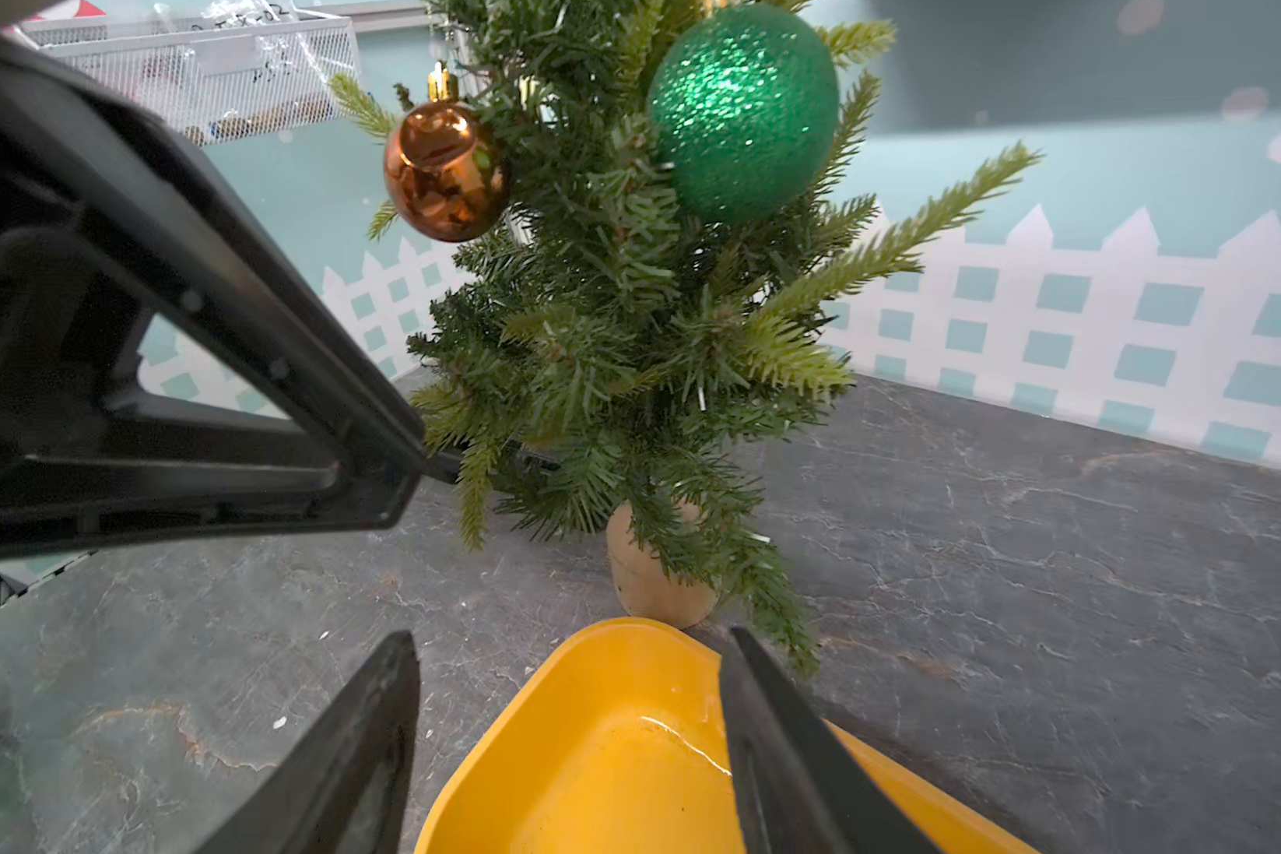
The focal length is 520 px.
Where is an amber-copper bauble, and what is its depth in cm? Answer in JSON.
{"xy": [446, 172], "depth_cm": 18.5}
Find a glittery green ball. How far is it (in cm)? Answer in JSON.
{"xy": [747, 75], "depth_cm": 14.7}
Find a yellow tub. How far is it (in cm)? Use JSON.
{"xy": [596, 769], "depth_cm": 28.8}
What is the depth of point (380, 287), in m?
0.781
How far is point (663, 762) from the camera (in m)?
0.286
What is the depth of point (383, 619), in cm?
39.8
